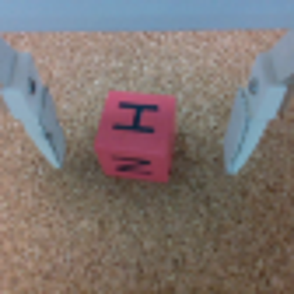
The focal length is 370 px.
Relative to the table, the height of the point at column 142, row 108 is 2 inches.
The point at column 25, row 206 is 0 inches above the table.
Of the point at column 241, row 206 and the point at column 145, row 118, the point at column 241, row 206 is lower.
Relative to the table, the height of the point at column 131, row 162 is 1 inch.
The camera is 7 inches above the table.
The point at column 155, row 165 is 1 inch above the table.
